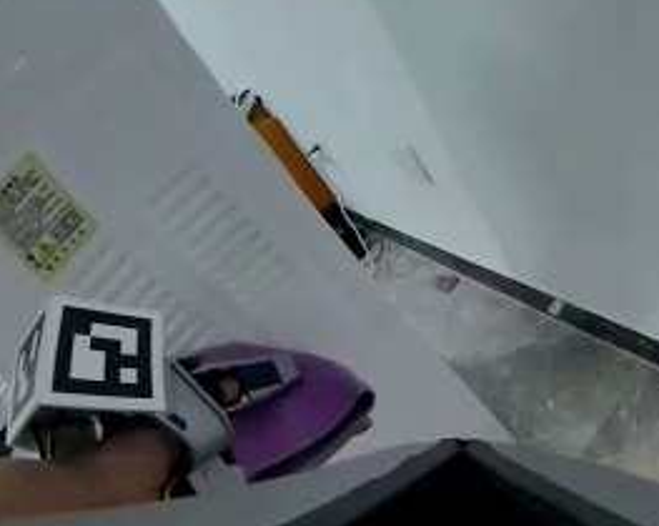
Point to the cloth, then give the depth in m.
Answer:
[291,397], 0.295 m

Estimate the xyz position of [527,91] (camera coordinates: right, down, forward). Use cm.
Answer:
(20.3, -19.2, 34.8)

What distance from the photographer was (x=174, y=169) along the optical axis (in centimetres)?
27.3

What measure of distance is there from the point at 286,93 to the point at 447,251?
62.5 centimetres

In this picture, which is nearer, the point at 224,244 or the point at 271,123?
the point at 224,244

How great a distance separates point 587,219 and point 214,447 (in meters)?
0.47

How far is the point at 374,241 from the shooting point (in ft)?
4.53

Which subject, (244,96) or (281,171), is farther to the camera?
(244,96)

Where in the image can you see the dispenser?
[98, 108]

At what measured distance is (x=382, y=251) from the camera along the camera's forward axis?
131.0 centimetres

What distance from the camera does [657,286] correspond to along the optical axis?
36.7 centimetres

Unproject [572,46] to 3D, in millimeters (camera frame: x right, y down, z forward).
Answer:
(204, -202, 261)

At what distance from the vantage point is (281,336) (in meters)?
0.35

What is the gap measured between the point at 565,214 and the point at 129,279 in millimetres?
496

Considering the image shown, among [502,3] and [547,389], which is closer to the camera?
[502,3]

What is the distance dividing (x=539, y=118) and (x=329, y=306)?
0.31m

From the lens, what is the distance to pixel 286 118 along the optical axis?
4.040 feet

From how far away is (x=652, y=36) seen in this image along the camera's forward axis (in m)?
0.19

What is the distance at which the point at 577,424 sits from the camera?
54.2 cm
